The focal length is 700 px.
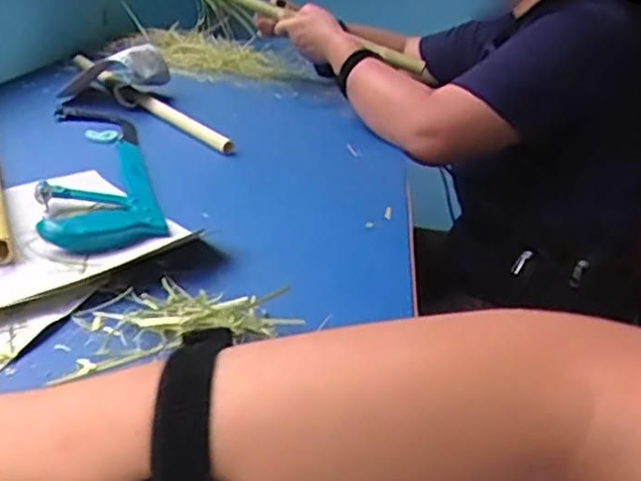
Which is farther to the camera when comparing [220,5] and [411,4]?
[411,4]

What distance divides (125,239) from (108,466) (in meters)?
0.38

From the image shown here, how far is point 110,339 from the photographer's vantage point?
1.538 feet

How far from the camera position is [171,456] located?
22.8cm

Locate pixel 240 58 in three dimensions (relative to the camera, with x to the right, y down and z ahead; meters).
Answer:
(-0.141, -0.322, 1.234)

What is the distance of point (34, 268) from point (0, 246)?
32mm

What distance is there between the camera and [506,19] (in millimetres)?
1040

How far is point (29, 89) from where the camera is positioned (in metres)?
1.00

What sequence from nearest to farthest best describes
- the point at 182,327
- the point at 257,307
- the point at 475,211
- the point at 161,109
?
the point at 182,327 → the point at 257,307 → the point at 161,109 → the point at 475,211

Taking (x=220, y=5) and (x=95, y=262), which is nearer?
(x=95, y=262)

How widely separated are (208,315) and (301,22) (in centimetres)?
64.9

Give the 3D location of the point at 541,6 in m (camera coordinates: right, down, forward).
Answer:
(0.304, -0.322, 0.974)

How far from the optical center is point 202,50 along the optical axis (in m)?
1.25

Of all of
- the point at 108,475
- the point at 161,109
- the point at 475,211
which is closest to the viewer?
the point at 108,475

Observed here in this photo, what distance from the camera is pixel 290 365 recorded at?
246mm

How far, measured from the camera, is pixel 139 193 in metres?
0.68

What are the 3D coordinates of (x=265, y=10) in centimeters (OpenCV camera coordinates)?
(-8.6, -36.0, 109.1)

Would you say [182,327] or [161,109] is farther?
[161,109]

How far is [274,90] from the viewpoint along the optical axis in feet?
3.72

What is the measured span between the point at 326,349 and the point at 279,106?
0.86 m

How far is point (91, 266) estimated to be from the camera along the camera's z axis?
1.750ft

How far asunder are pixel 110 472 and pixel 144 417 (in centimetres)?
2.0

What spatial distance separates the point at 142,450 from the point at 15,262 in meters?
0.36
